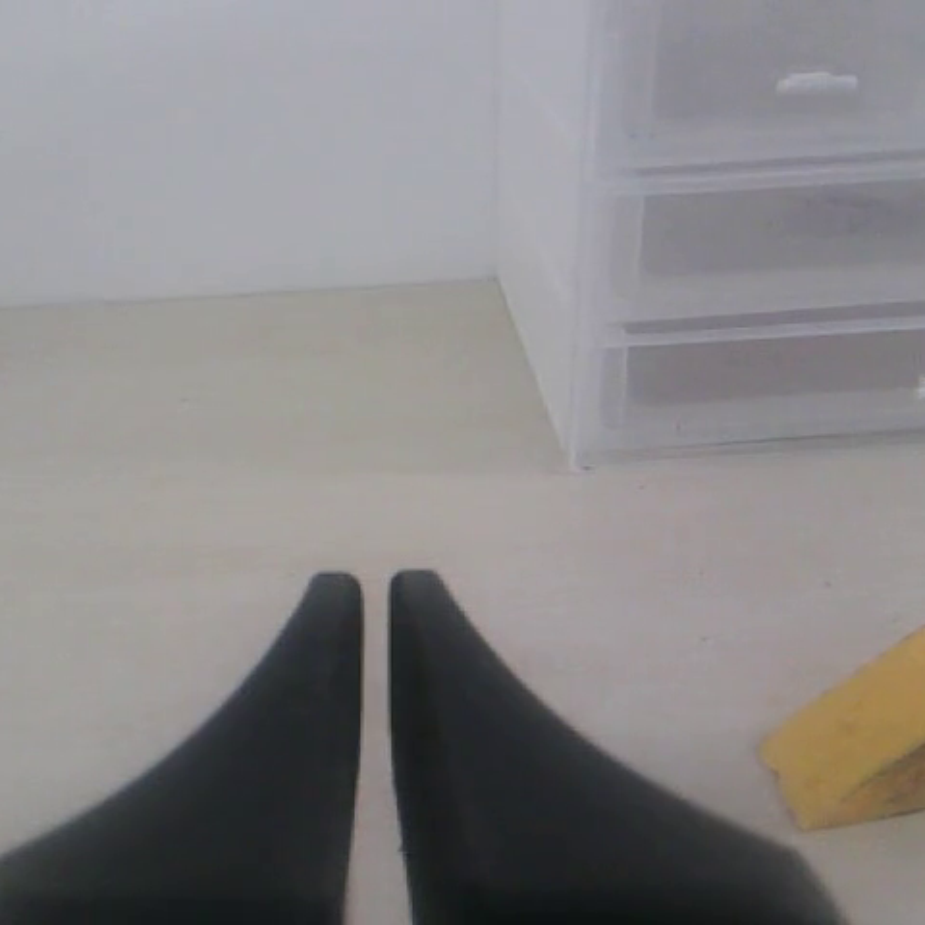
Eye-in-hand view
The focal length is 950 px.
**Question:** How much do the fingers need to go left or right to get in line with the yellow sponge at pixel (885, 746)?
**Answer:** Approximately 15.6 cm to the right.

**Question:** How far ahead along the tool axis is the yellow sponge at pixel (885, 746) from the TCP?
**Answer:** Approx. 14.2 cm.

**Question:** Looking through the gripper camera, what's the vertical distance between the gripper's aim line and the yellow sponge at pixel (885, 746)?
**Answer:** You need 12.8 cm down.

